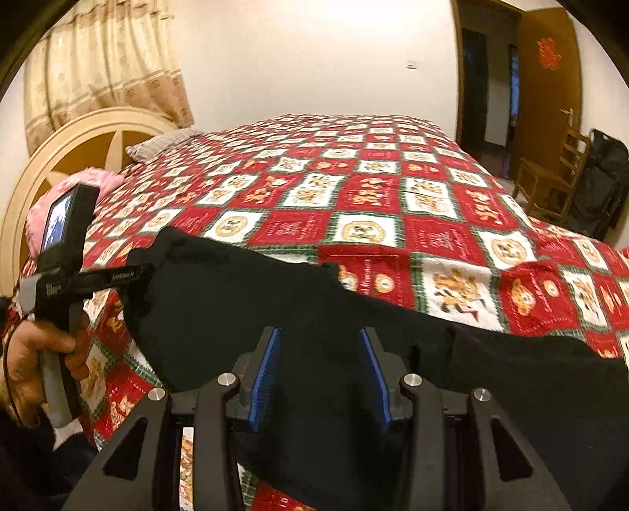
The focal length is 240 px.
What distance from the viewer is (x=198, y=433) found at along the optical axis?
0.048m

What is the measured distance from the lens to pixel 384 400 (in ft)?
0.217

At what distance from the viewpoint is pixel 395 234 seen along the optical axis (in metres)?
0.268

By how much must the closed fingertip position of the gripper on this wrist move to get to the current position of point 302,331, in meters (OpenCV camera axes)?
(-0.011, 0.008, 0.042)

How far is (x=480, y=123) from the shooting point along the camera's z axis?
2515 mm

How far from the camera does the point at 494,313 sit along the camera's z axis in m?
0.171

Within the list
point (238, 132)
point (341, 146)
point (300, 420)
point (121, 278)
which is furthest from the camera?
point (238, 132)

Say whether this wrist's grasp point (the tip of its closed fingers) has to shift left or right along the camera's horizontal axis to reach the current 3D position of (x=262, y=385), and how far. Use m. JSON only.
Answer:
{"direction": "left", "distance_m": 0.021}

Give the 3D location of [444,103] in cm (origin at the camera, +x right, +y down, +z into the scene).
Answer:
(114.1, -149.7, 156.0)

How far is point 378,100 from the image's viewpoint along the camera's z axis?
1671 mm

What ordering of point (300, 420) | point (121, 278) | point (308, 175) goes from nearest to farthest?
point (300, 420)
point (121, 278)
point (308, 175)

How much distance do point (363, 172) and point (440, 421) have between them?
0.437 metres

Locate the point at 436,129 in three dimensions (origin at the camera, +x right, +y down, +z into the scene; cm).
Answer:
(51.6, -61.1, 82.3)

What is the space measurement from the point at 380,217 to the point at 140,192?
2.426ft

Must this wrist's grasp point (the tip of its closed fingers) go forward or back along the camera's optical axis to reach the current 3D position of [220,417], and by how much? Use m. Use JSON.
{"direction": "back", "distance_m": 0.073}

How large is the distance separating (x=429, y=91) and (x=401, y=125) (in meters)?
1.465

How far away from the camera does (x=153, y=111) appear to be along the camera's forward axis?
1.259 metres

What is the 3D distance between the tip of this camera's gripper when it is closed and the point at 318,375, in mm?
35

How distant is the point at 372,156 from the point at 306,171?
0.537ft

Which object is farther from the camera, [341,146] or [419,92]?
[419,92]

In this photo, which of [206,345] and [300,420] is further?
[206,345]

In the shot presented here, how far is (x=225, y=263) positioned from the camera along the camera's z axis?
0.236 m

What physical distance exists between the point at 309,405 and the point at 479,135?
4.155m

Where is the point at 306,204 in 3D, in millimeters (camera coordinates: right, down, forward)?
(-16, -98, 349)

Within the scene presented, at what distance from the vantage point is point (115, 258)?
0.313 m

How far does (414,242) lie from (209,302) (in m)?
0.222

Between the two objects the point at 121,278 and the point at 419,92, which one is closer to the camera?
the point at 121,278
